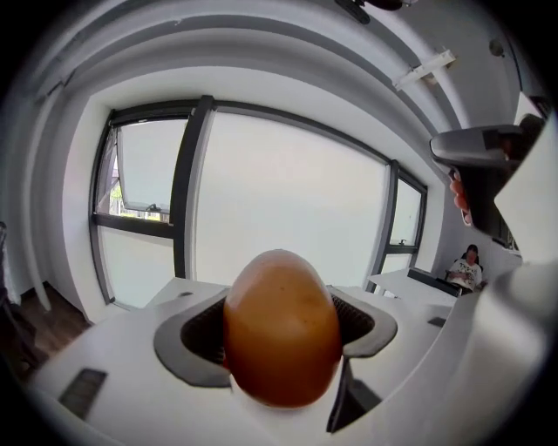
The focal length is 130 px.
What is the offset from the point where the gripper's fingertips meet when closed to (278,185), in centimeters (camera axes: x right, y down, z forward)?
(-0.7, -30.1, 72.4)

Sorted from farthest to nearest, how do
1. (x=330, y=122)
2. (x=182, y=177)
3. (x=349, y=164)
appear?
(x=349, y=164) → (x=330, y=122) → (x=182, y=177)

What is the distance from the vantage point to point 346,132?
79.2 cm

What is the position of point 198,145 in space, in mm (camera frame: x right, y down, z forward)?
(-457, -453, 618)

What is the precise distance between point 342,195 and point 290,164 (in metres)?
0.465

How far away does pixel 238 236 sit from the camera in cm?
82.5

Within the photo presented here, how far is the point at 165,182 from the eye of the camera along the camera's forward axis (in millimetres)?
742

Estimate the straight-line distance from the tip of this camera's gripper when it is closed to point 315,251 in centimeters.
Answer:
91.3

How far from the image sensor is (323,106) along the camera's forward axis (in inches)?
23.31

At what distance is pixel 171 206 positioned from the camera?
61.9 cm

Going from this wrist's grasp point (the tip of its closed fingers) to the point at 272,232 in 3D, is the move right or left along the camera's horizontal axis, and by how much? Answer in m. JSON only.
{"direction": "left", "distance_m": 0.048}

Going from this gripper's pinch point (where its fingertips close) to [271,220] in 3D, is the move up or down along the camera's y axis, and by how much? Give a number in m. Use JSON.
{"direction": "up", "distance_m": 0.074}

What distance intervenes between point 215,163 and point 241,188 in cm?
23.0

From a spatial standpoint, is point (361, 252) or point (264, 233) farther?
point (361, 252)

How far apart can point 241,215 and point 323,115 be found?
32.83 inches

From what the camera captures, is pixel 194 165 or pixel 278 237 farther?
pixel 278 237

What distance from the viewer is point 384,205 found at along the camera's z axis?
3.442 ft

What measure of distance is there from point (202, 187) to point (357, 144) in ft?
3.823

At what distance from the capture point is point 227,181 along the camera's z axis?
760mm

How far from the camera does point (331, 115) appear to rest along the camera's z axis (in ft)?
2.137

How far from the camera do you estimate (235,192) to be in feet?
2.560

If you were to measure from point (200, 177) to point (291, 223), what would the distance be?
2.147ft

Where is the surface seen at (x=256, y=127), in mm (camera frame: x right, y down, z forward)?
(-142, -633, 743)

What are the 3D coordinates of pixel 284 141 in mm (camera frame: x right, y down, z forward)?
(42, -554, 797)

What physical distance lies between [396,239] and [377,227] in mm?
357

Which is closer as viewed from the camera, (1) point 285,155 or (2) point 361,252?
(1) point 285,155

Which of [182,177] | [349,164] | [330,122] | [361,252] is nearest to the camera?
[182,177]
